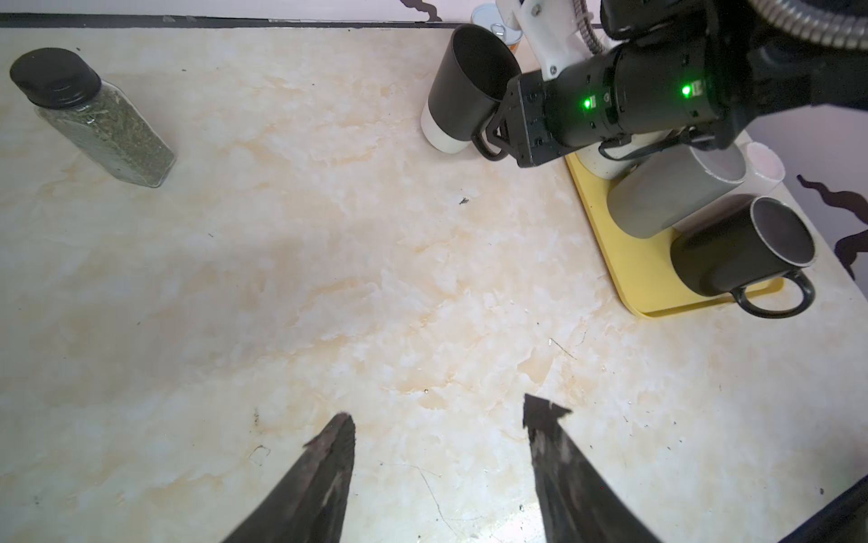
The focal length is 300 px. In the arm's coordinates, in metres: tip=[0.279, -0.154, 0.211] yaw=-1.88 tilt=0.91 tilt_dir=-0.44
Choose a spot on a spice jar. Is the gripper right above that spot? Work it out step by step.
Spice jar: at (93, 126)
Spot straight below the gripper: (399, 416)
Gap right in the image ≈ -0.253 m
Gap up in the image ≈ 0.194 m
Image right, in the arm's axes = (cos(yaw), sin(yaw)) = (cos(-1.88), sin(-1.88)) = (-0.304, -0.953)
Image up, in the arm's axes = (-sin(yaw), cos(yaw)) = (0.953, -0.304)
Move = gap right · image right + gap up · image up = -0.253 · (-0.304, -0.953) + 0.194 · (0.953, -0.304) = (0.262, 0.182) m
New position = tip + move = (0.279, -0.154) + (0.262, 0.182) = (0.541, 0.028) m
Length of the move = √(0.262² + 0.182²) = 0.319 m
Lined up (within 0.02 m)? 0.319 ≥ 0.02, so no
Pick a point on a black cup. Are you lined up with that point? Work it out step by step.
Black cup: at (737, 254)
Spot straight below the gripper: (399, 416)
Gap right in the image ≈ 0.355 m
Gap up in the image ≈ 0.146 m
Image right, in the arm's axes = (cos(yaw), sin(yaw)) = (cos(-1.88), sin(-1.88)) = (-0.304, -0.953)
Image up, in the arm's axes = (-sin(yaw), cos(yaw)) = (0.953, -0.304)
Move = gap right · image right + gap up · image up = 0.355 · (-0.304, -0.953) + 0.146 · (0.953, -0.304) = (0.031, -0.383) m
New position = tip + move = (0.279, -0.154) + (0.031, -0.383) = (0.310, -0.537) m
Length of the move = √(0.031² + (-0.383)²) = 0.384 m
Lined up (within 0.02 m)? 0.384 ≥ 0.02, so no
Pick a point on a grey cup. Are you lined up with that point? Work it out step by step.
Grey cup: at (667, 197)
Spot straight below the gripper: (399, 416)
Gap right in the image ≈ 0.285 m
Gap up in the image ≈ 0.205 m
Image right, in the arm's axes = (cos(yaw), sin(yaw)) = (cos(-1.88), sin(-1.88)) = (-0.304, -0.953)
Image up, in the arm's axes = (-sin(yaw), cos(yaw)) = (0.953, -0.304)
Move = gap right · image right + gap up · image up = 0.285 · (-0.304, -0.953) + 0.205 · (0.953, -0.304) = (0.109, -0.334) m
New position = tip + move = (0.279, -0.154) + (0.109, -0.334) = (0.388, -0.488) m
Length of the move = √(0.109² + (-0.334)²) = 0.351 m
Lined up (within 0.02 m)? 0.351 ≥ 0.02, so no
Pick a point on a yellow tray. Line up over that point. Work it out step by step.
Yellow tray: at (643, 287)
Spot straight below the gripper: (399, 416)
Gap right in the image ≈ 0.295 m
Gap up in the image ≈ 0.132 m
Image right, in the arm's axes = (cos(yaw), sin(yaw)) = (cos(-1.88), sin(-1.88)) = (-0.304, -0.953)
Image up, in the arm's axes = (-sin(yaw), cos(yaw)) = (0.953, -0.304)
Move = gap right · image right + gap up · image up = 0.295 · (-0.304, -0.953) + 0.132 · (0.953, -0.304) = (0.036, -0.321) m
New position = tip + move = (0.279, -0.154) + (0.036, -0.321) = (0.315, -0.475) m
Length of the move = √(0.036² + (-0.321)²) = 0.323 m
Lined up before moving (within 0.02 m)? 0.323 ≥ 0.02, so no
